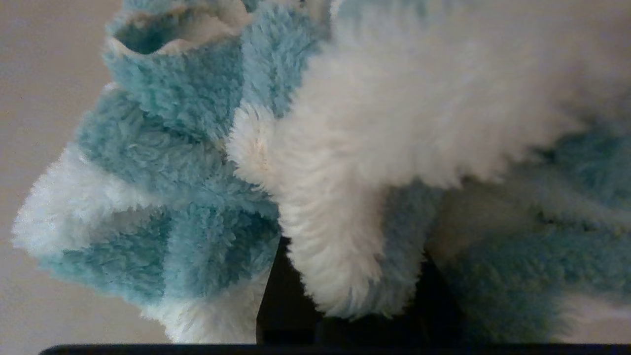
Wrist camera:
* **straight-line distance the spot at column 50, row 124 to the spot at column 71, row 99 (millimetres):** 15
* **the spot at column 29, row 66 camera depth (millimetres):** 153
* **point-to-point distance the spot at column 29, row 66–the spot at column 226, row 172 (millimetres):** 136
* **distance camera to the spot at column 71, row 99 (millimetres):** 151
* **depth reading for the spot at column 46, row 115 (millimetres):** 148
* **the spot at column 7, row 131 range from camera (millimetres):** 145
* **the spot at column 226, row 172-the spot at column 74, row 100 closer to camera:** spot at column 226, row 172
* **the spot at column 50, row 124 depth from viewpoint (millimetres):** 147
